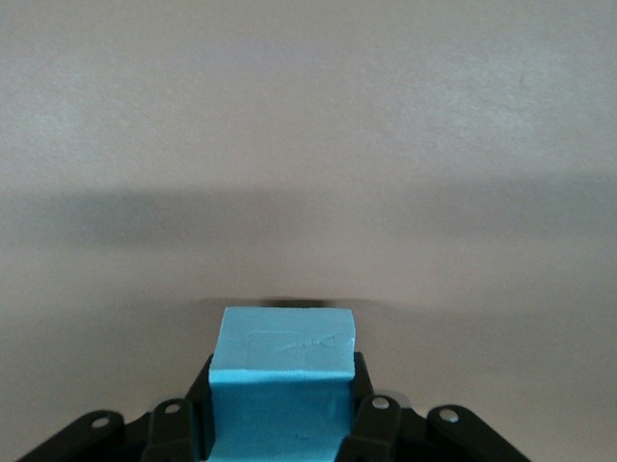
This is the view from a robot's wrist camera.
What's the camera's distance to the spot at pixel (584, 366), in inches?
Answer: 8.3in.
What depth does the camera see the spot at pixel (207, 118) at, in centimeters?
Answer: 18.9cm.
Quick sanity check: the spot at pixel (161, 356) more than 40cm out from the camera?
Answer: No.
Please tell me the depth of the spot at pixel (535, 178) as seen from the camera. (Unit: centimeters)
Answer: 19.3cm.
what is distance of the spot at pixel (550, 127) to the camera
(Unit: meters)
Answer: 0.188m.
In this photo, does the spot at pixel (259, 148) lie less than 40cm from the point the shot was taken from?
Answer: Yes.
